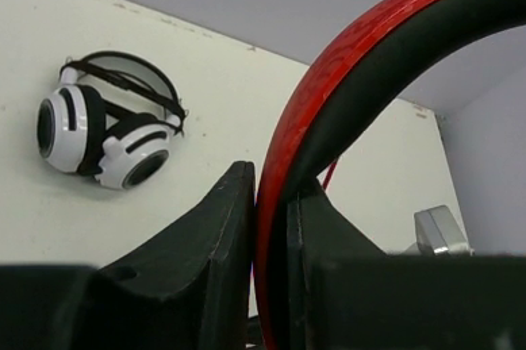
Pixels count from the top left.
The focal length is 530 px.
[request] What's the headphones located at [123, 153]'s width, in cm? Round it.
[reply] 14 centimeters or so.
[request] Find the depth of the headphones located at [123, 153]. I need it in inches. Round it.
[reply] About 23 inches.
